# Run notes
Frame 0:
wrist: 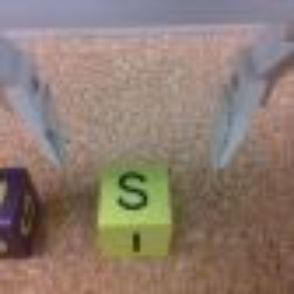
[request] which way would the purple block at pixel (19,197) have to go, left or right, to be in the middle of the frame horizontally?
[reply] right
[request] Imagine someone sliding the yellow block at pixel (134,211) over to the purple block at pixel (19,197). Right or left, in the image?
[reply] left
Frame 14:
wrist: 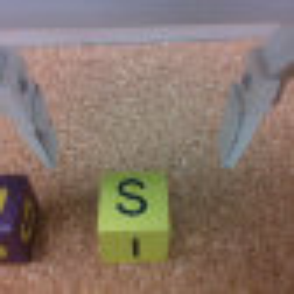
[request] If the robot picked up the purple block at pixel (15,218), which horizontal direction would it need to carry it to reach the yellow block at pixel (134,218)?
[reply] right
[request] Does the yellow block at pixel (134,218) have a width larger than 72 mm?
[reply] no
